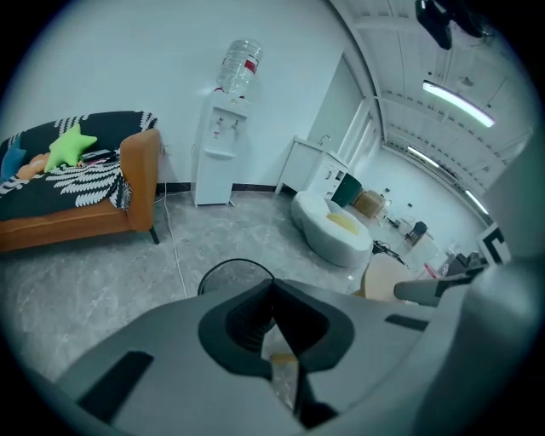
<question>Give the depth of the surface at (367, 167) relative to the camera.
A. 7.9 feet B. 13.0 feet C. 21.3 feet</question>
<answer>B.</answer>
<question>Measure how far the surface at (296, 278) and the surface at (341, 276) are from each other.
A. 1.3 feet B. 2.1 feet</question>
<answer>A.</answer>
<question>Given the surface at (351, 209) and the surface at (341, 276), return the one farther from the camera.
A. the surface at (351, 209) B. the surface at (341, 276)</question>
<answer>A.</answer>
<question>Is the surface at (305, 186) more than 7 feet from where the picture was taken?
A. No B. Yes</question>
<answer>A.</answer>
